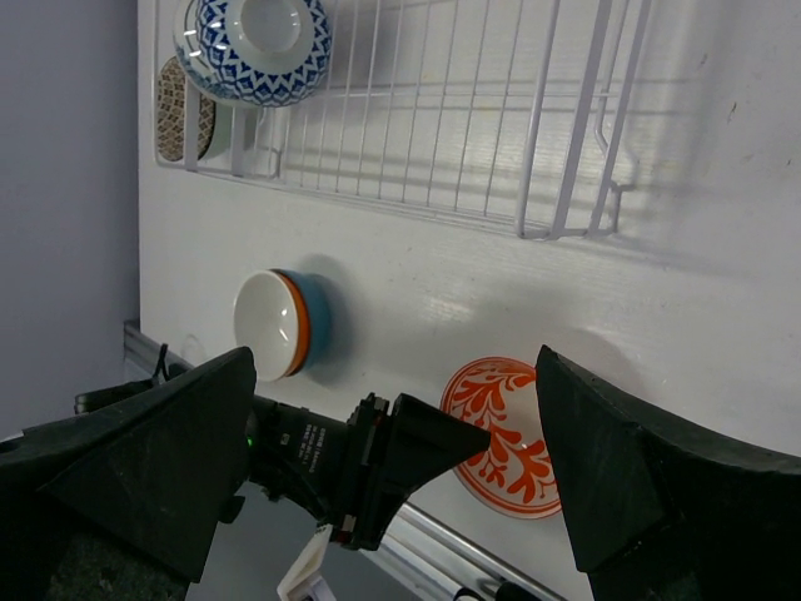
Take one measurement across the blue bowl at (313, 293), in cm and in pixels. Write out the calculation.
Real size ≈ 9.3 cm
Edges: (297, 272), (319, 357)
Apparent size = sqrt((319 - 297)^2 + (357 - 272)^2) = 88 px
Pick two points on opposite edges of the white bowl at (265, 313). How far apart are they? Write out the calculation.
Real size ≈ 11.5 cm
Edges: (266, 272), (266, 380)
Apparent size = 380 - 272 = 108 px
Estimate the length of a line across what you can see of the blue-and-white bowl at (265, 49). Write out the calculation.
Real size ≈ 10.4 cm
Edges: (203, 53), (329, 53)
Apparent size = 329 - 203 = 126 px
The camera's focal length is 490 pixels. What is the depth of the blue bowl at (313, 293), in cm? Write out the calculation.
Distance from the camera = focal length * real size / apparent size = 490 * 9.3 / 88 = 51.8 cm
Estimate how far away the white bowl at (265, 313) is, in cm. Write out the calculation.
Distance from the camera = focal length * real size / apparent size = 490 * 11.5 / 108 = 52.2 cm
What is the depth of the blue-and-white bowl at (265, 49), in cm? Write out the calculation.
Distance from the camera = focal length * real size / apparent size = 490 * 10.4 / 126 = 40.4 cm
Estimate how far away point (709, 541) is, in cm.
6.2
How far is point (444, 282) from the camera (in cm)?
43.4
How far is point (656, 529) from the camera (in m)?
0.076
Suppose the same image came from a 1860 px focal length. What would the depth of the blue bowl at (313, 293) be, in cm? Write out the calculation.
Distance from the camera = focal length * real size / apparent size = 1860 * 9.3 / 88 = 196.6 cm
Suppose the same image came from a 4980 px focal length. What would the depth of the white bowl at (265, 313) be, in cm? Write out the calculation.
Distance from the camera = focal length * real size / apparent size = 4980 * 11.5 / 108 = 530.3 cm
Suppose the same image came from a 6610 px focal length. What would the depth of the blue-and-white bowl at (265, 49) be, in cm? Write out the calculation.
Distance from the camera = focal length * real size / apparent size = 6610 * 10.4 / 126 = 545.6 cm
